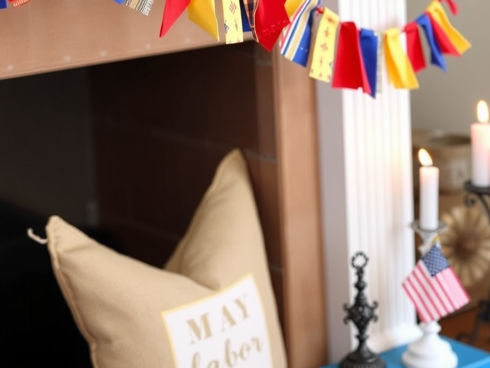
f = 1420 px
line length the white pillar candle located at [482, 146] to the white mantel column located at [363, 126]	31 cm
